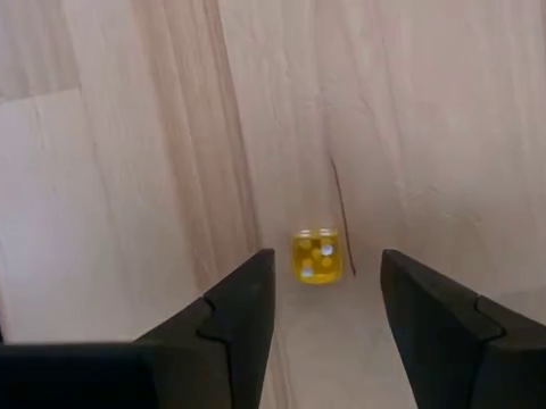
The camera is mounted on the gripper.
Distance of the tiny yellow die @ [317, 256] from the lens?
10.8 cm.
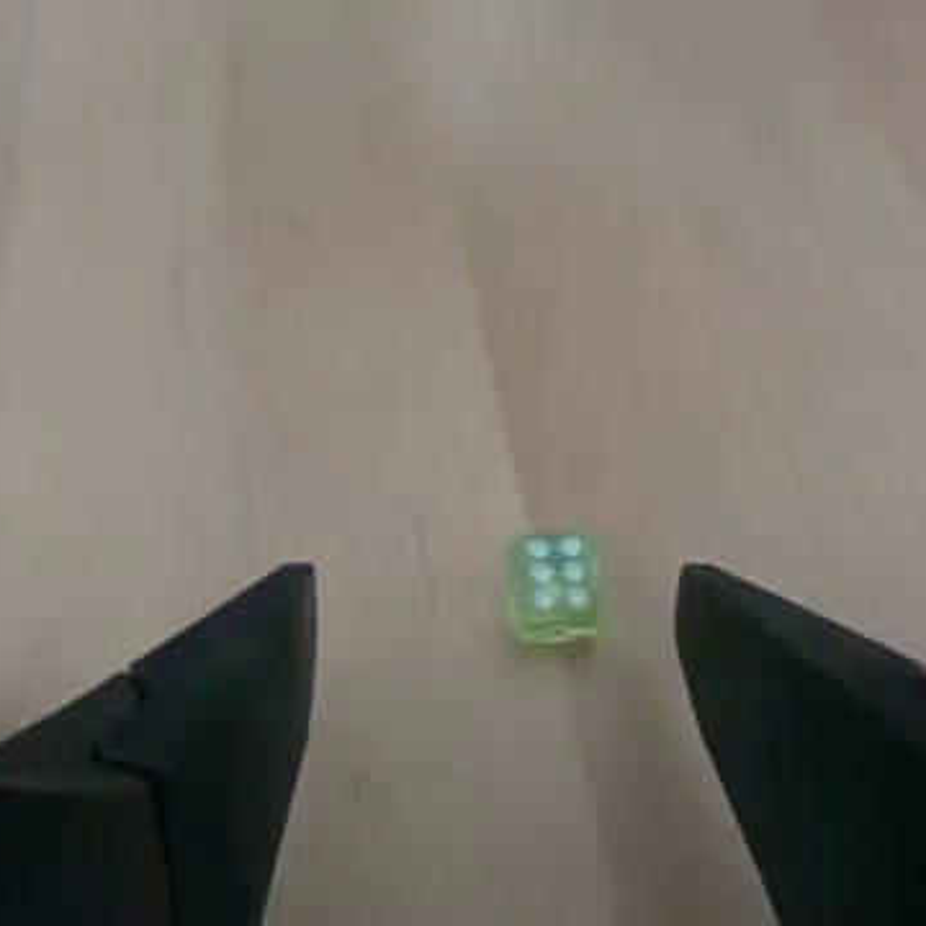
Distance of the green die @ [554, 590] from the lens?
12.7 cm.
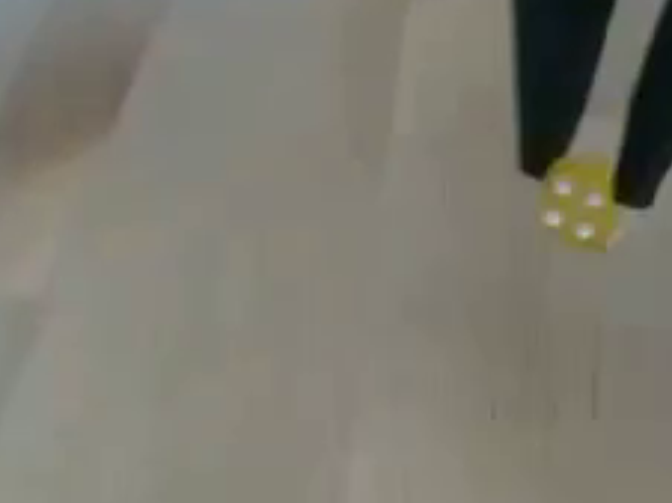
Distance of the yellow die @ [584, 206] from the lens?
18.5 cm.
